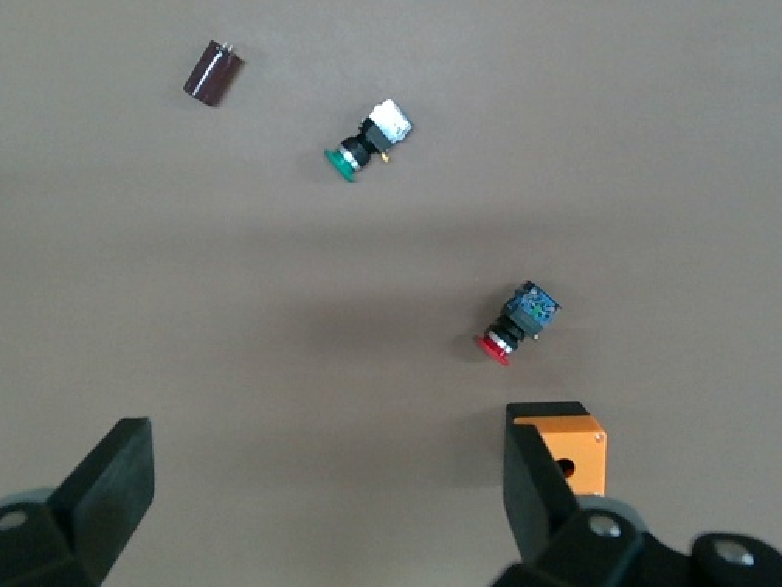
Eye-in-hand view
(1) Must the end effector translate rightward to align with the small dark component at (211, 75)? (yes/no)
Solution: No
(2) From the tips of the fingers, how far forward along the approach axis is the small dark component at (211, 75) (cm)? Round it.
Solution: 38
